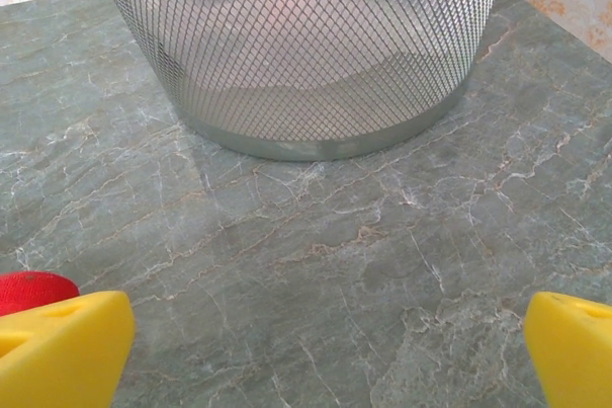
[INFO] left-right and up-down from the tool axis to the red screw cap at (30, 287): left 10.0 centimetres, down 2.2 centimetres
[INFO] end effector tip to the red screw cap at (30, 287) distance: 10.7 centimetres
